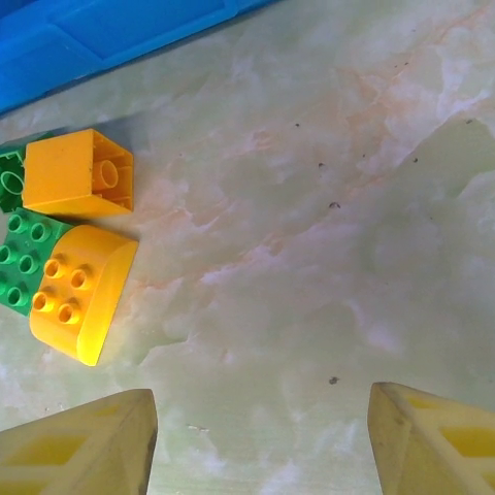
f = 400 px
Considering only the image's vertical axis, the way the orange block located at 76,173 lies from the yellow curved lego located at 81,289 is up.
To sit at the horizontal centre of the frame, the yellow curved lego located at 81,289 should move right.
